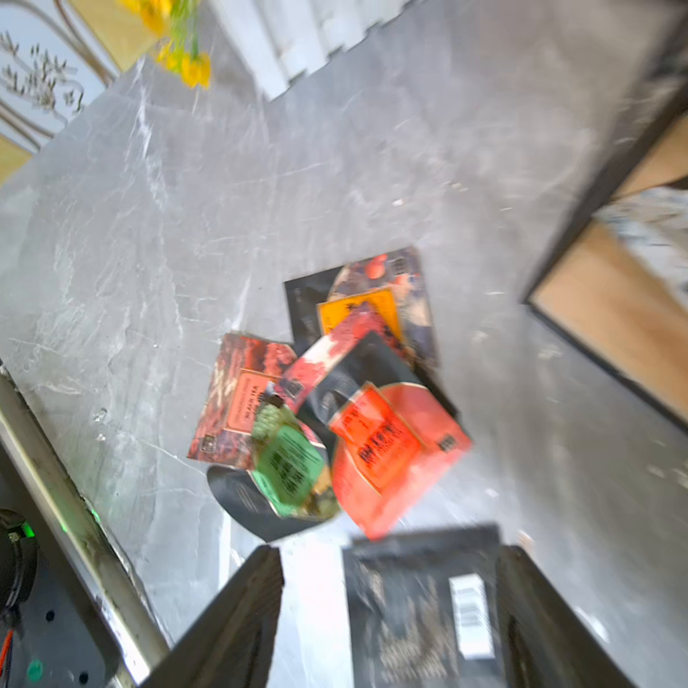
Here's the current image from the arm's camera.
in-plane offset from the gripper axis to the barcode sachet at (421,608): right 2 cm, then down 13 cm
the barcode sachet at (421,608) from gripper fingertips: 14 cm
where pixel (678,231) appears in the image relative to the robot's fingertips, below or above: above
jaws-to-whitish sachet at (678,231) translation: right 17 cm, then up 4 cm, then forward 17 cm
